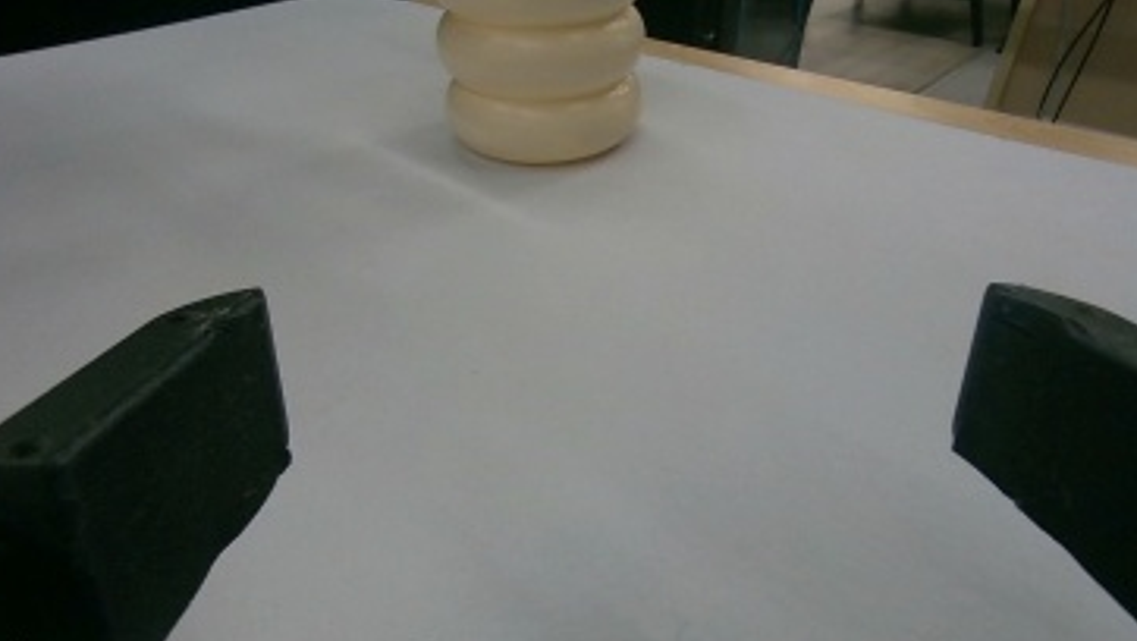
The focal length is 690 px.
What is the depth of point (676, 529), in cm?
17.0
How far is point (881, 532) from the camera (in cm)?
16.7
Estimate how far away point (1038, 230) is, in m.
0.280
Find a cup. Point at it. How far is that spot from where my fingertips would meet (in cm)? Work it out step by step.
Where the fingertips would meet: pixel (624, 363), depth ~ 11.2 cm
Cup: pixel (538, 51), depth ~ 30.3 cm
Forward = object depth - fingertip depth = 30.3 - 11.2 = 19.1 cm
Right of the fingertips ~ -2.3 cm
Down from the fingertips ~ -12.7 cm
Distance = sqrt(forward**2 + right**2 + down**2) = sqrt(19.1**2 + (-2.3)**2 + (-12.7)**2) = 23.1 cm
